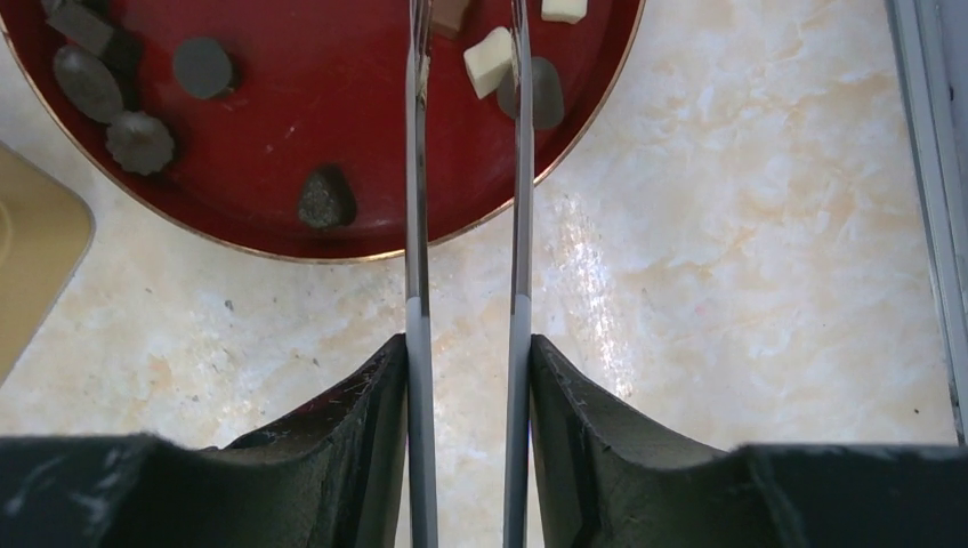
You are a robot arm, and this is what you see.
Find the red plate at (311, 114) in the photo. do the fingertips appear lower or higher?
lower
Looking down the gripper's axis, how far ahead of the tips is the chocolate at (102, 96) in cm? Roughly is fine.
14 cm
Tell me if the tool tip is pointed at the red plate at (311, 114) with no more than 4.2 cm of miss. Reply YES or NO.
NO
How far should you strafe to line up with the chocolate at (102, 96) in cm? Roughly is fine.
18 cm left
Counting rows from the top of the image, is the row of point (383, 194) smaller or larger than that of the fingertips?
smaller
